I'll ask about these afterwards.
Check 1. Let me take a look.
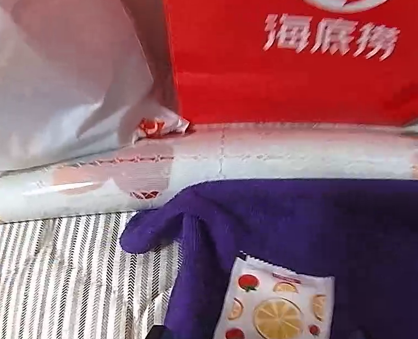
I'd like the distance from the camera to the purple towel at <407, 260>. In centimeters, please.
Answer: 19.5 centimetres
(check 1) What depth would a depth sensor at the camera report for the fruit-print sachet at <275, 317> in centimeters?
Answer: 17.1 centimetres
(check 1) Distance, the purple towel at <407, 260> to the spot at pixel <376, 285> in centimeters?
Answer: 3.3 centimetres
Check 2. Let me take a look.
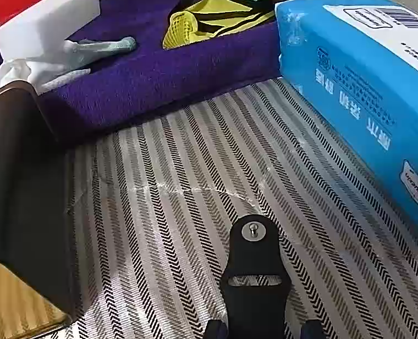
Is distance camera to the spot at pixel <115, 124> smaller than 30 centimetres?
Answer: yes
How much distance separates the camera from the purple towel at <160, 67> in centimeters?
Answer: 19.4 centimetres
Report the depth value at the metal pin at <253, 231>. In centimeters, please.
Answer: 14.1 centimetres
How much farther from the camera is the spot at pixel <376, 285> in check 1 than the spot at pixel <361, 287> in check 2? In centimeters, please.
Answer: 6.7 centimetres
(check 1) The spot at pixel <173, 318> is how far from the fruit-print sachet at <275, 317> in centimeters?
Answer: 5.8 centimetres
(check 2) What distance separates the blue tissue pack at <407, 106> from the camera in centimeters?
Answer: 11.1 centimetres
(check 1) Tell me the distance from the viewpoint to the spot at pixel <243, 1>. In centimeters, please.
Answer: 20.2 centimetres
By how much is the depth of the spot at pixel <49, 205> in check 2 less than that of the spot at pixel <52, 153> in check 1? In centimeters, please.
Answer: 6.9 centimetres
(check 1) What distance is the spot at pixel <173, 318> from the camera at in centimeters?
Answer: 15.6 centimetres
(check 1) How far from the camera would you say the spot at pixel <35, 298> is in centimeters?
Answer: 19.9 centimetres
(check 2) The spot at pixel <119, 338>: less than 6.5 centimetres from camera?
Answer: no
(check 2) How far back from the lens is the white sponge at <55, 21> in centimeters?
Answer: 21.7 centimetres
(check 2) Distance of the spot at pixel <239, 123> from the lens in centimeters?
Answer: 19.9 centimetres
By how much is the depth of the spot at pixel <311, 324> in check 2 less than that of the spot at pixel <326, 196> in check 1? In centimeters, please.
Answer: 9.9 centimetres
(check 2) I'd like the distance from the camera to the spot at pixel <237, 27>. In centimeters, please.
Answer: 23.4 centimetres
